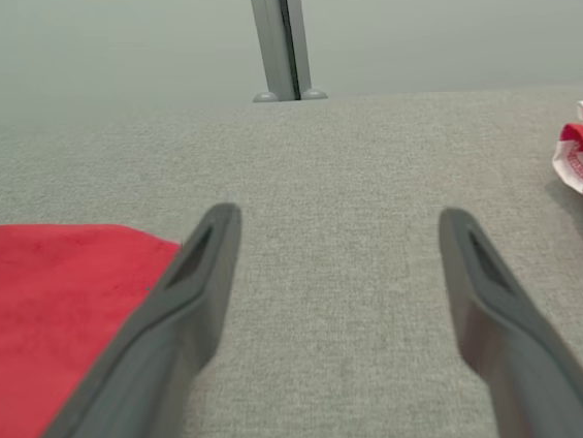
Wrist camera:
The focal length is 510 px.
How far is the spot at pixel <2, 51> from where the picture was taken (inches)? 30in or so.
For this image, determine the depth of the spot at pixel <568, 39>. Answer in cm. I'd estimate 61cm.
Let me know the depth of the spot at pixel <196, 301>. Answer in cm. 9cm or so.
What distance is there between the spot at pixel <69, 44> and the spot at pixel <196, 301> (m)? Close to 0.75m.
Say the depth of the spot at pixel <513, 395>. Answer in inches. Somewhere near 3in.
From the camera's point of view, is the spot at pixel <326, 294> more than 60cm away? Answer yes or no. No
